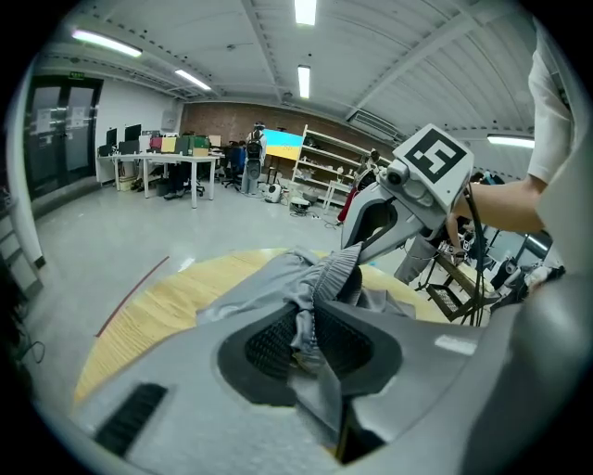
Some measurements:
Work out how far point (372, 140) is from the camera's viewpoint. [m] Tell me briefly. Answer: Looks like 3.66 m.
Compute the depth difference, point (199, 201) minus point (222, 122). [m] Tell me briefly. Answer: Something like -1.29 m.
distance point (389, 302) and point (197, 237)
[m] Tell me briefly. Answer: About 1.70 m apart.
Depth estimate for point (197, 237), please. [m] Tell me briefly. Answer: Point (197, 237) sits about 1.32 m away.
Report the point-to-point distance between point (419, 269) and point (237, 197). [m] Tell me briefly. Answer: Best guess: 3.17 m.
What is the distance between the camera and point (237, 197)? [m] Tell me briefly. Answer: Depth: 2.78 m.
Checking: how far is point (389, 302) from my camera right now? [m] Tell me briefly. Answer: Approximately 0.21 m.
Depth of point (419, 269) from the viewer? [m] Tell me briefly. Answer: The depth is 0.97 m.
